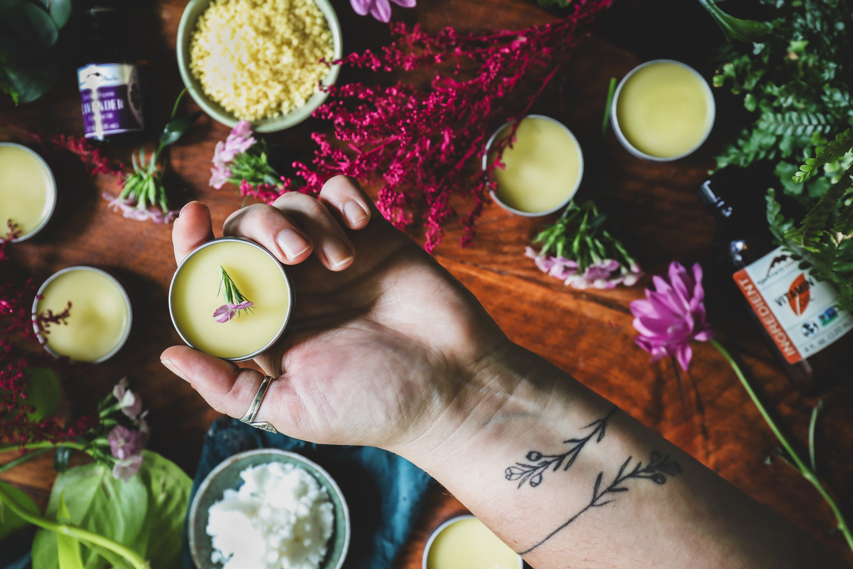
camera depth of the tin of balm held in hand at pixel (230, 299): 8.8 inches
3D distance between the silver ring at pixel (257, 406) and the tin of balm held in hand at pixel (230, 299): 1.7 inches
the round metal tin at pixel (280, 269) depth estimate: 9.1 inches
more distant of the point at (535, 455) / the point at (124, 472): the point at (124, 472)
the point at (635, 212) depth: 13.4 inches
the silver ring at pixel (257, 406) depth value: 9.3 inches
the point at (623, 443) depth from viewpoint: 10.3 inches
